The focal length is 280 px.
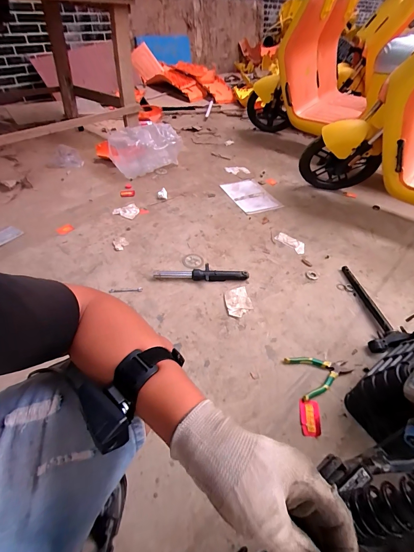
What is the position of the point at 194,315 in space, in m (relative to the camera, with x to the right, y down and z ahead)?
(-0.046, 0.137, 1.009)

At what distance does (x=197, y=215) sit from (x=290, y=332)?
74.8 centimetres

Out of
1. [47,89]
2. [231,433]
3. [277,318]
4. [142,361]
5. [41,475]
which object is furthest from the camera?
[47,89]

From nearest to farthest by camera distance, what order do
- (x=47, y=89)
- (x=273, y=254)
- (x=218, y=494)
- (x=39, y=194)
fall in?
(x=218, y=494) → (x=273, y=254) → (x=39, y=194) → (x=47, y=89)

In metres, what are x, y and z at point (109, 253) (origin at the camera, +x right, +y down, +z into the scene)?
(-0.414, -0.097, 1.177)

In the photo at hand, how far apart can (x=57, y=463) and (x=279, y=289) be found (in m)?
0.93

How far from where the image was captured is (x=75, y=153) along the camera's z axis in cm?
169.2

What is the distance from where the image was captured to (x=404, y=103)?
1.13 m

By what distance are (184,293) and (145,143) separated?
932 mm

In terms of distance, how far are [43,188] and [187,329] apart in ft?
3.81

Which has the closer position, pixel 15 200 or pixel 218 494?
pixel 218 494

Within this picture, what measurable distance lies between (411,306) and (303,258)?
0.44 metres

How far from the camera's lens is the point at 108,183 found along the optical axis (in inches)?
60.71

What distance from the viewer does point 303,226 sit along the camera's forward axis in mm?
1462

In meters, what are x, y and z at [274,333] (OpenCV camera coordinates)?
(0.227, 0.193, 0.984)

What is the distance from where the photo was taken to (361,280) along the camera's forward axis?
122.3cm

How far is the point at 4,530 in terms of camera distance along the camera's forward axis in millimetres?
333

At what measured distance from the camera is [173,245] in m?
1.25

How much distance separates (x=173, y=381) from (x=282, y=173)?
1834mm

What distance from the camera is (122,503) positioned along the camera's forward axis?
24.73 inches

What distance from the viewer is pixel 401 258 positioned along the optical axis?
4.432ft

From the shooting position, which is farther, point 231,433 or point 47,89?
point 47,89

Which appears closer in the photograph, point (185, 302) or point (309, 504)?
point (309, 504)
